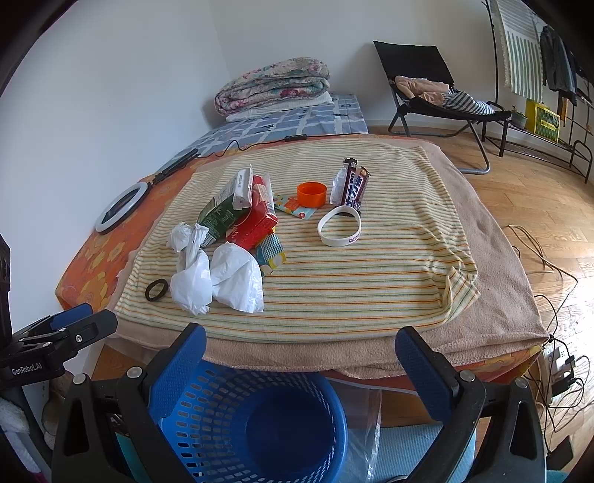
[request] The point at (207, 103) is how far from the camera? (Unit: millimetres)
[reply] Maybe 1230 millimetres.
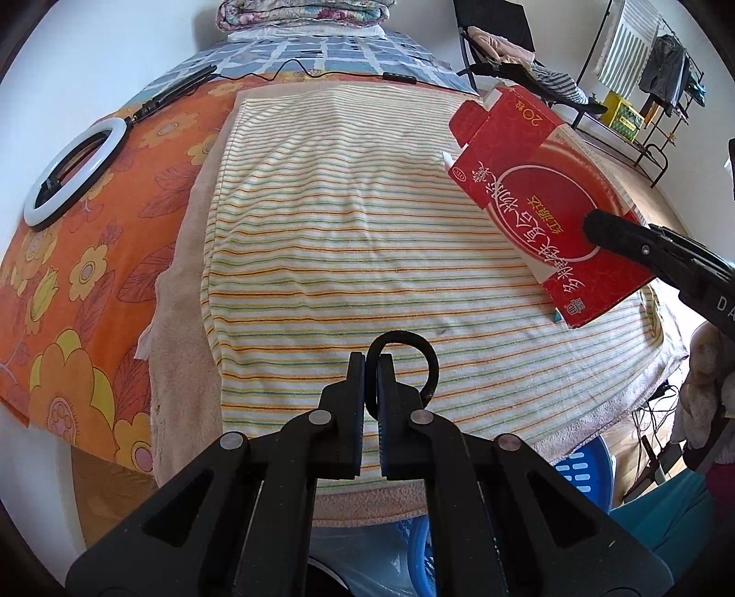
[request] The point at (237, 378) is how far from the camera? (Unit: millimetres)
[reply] Maybe 144 millimetres.
